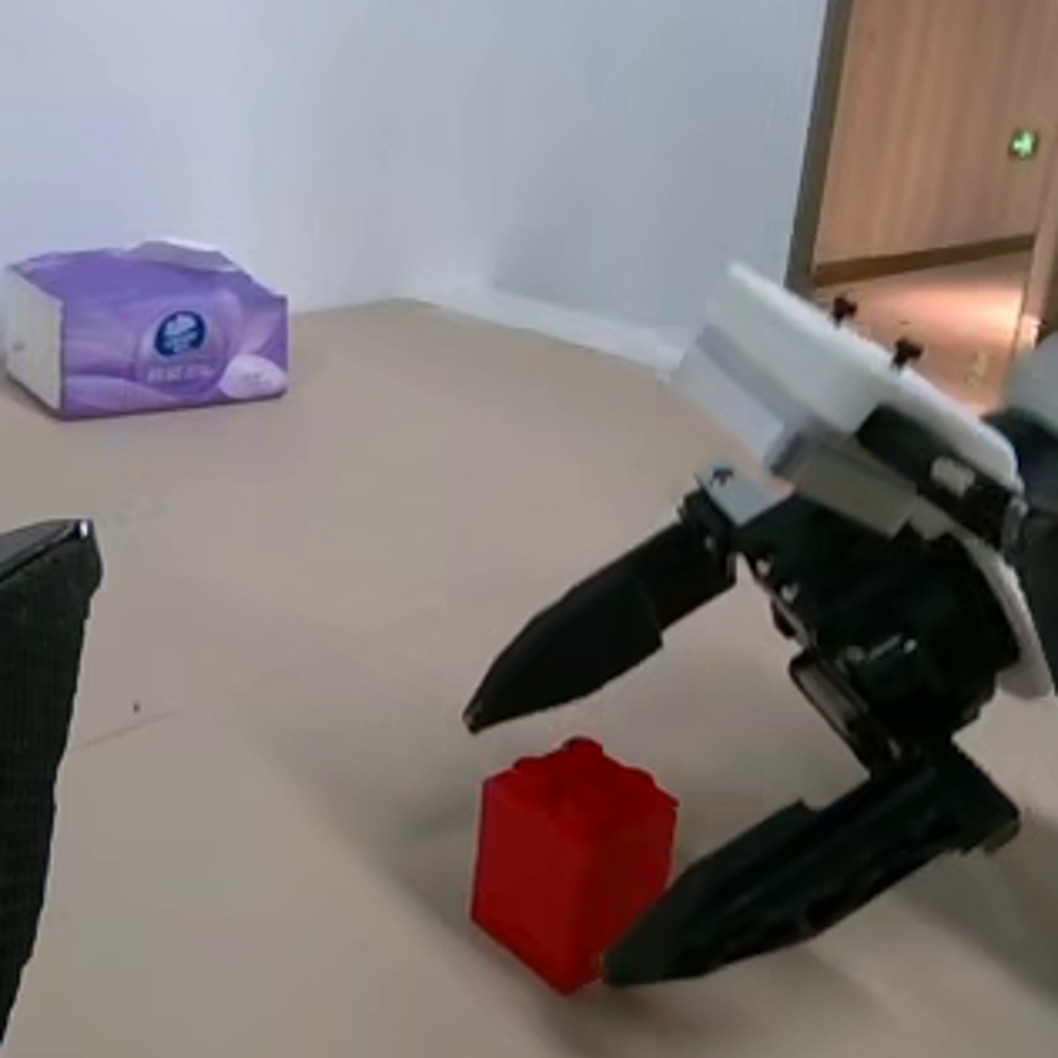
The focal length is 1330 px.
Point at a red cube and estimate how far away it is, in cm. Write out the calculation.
Position in the image: (580, 828)
Endpoints: (494, 936), (631, 767)
Size in pixels = √((631 - 494)² + (936 - 767)²) = 218 px
True size ≈ 4.8 cm
Distance from the camera = focal length × true size / size in pixels = 1330 × 4.8 / 218 = 29.3 cm
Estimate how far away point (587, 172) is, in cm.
105.8
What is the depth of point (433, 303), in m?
0.948
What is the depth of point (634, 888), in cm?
28.1
